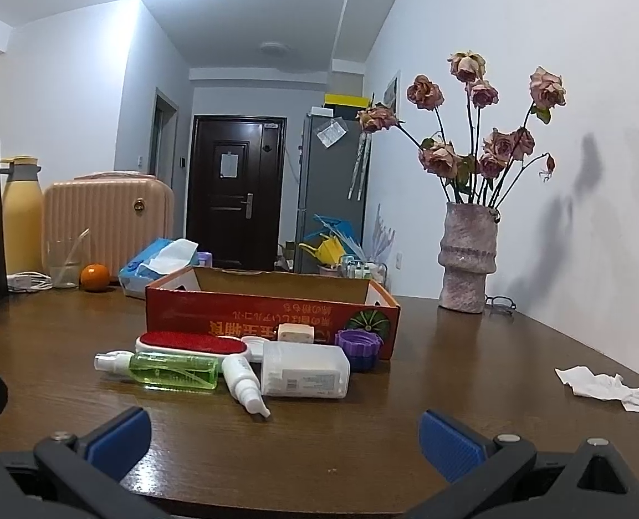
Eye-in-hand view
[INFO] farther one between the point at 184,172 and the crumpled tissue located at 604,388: the point at 184,172
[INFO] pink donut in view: no
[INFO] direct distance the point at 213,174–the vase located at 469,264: 4.55 meters
